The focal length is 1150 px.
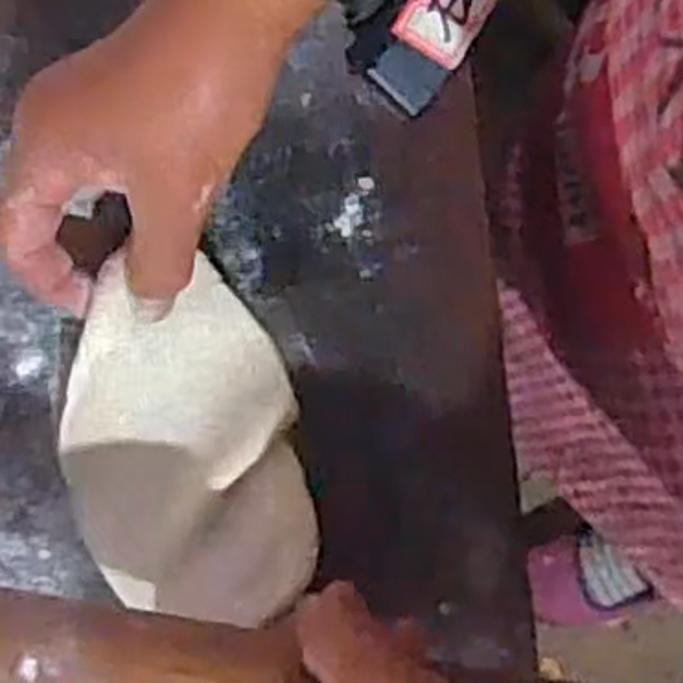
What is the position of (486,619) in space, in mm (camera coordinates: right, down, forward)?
(46, 88, 389)

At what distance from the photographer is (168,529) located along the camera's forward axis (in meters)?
0.407

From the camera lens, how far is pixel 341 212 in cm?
42.9

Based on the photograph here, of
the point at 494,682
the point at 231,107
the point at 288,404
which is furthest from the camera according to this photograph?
the point at 288,404

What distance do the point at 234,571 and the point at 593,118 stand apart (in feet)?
0.712

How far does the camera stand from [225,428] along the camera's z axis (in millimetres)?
406

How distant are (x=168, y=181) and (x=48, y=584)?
151mm

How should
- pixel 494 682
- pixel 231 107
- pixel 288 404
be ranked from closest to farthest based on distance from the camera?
pixel 231 107 < pixel 494 682 < pixel 288 404

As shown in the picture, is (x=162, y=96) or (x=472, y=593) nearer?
(x=162, y=96)

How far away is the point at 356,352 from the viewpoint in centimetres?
41.9

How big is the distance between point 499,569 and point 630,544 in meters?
0.262

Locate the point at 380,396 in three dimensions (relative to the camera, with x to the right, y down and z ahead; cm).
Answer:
(1.3, 1.9, 41.5)

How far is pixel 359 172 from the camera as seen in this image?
1.417 ft

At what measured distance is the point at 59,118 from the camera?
340 millimetres

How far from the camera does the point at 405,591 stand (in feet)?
1.299

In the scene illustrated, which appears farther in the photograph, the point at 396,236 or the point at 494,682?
the point at 396,236

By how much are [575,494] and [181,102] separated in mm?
413

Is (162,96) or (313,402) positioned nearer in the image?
(162,96)

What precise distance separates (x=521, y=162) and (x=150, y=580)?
293 mm

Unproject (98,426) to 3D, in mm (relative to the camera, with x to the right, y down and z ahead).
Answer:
(-84, 29, 401)

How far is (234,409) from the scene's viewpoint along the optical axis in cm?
40.7

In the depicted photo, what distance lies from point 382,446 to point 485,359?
48mm

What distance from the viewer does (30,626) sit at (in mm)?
338
